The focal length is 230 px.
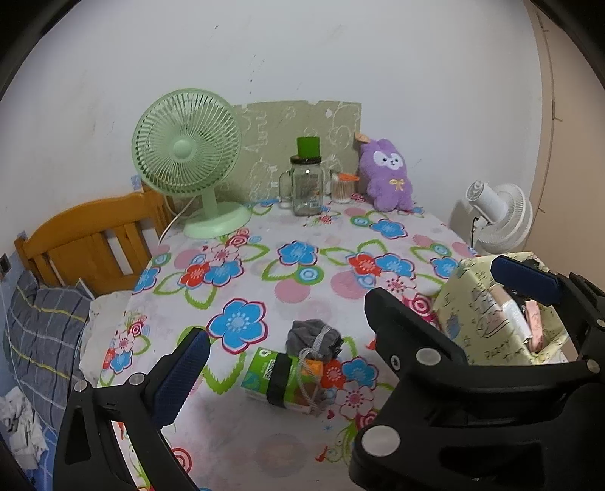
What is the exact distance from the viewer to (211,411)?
0.198 metres

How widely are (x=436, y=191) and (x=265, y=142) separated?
62.7 cm

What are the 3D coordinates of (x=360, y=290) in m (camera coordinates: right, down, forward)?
(0.085, 0.040, 0.345)

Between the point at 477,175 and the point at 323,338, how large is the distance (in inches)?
37.67

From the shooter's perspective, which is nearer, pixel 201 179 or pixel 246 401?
pixel 246 401

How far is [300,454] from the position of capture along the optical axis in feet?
0.542

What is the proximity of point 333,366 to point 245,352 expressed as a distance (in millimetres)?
107

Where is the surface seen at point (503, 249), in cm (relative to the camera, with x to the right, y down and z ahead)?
(70.8, -5.3, 60.8)

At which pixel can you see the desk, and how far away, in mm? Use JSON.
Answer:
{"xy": [265, 272], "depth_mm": 389}

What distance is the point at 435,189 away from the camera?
73.2 cm

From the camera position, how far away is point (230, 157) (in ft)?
1.293

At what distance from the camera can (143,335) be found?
27.3 centimetres

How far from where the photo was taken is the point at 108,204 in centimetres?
50.6

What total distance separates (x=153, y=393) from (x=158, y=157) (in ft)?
1.373

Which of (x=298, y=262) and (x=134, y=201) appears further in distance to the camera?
(x=134, y=201)

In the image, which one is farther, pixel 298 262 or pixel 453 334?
pixel 298 262

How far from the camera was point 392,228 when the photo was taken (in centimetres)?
50.5

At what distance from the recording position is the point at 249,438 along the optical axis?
0.581ft
